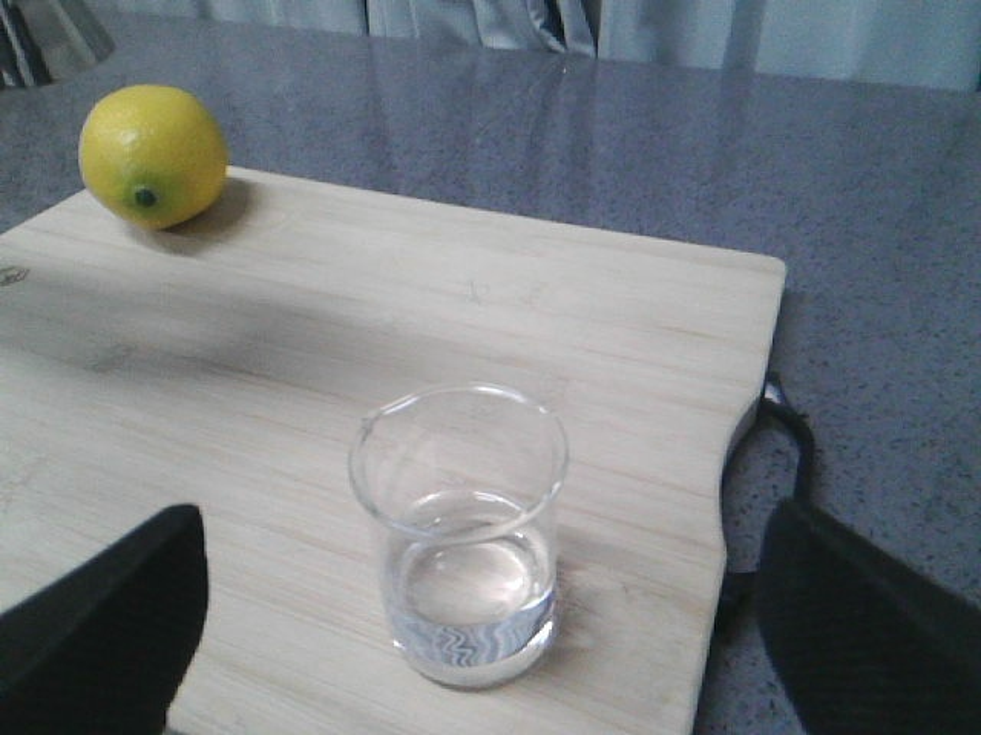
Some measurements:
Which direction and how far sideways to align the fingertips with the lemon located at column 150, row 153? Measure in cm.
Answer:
Left by 15.7 centimetres.
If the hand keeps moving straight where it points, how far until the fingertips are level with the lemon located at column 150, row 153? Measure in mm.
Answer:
265 millimetres.
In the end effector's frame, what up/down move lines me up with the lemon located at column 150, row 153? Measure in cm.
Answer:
Up by 3.3 centimetres.
